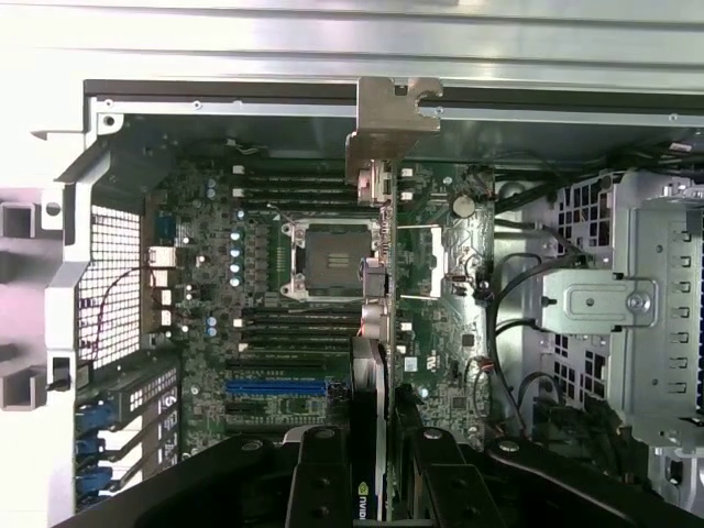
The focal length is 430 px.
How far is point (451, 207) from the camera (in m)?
0.393
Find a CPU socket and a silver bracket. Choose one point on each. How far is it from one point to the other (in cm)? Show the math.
CPU socket: pixel (328, 246), depth ≈ 39.3 cm
Silver bracket: pixel (585, 301), depth ≈ 31.8 cm
Gap across the image ≈ 19.9 cm
Depth gap = 39.3 − 31.8 = 7.5 cm
Total distance = √(gap across the image² + depth gap²) = √(19.9² + 7.5²) = 21.3 cm
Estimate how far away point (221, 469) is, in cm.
8.9
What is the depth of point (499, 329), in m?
0.401
